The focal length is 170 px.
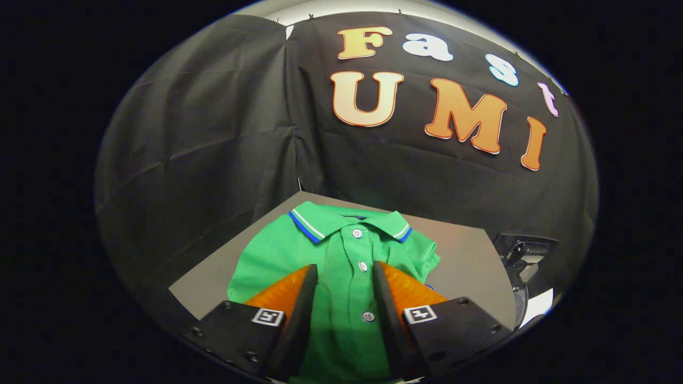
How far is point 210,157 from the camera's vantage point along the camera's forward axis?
528mm

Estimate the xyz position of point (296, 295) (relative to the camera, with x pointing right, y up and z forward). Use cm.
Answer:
(-3.1, -7.1, 9.4)

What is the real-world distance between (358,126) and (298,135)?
336mm

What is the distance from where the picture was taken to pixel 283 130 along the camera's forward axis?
2.665 feet

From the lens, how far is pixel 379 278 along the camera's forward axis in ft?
0.381

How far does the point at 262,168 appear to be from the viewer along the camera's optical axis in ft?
2.584

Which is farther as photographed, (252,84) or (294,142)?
(294,142)

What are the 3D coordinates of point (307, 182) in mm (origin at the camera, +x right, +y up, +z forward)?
(-215, 115, 992)

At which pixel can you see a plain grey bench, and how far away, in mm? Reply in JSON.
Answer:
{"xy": [470, 250], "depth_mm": 230}

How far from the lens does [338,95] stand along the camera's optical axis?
711 millimetres

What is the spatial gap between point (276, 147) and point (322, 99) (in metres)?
0.373

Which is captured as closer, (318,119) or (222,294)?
(222,294)

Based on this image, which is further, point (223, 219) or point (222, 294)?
point (223, 219)

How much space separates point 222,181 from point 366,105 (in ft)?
2.474

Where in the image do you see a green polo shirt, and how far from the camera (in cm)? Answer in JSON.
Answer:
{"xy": [341, 267], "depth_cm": 14.4}

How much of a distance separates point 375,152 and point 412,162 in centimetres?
18.2

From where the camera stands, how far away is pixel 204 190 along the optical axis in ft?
1.793

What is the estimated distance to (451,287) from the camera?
165 millimetres

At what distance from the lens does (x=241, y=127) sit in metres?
0.603
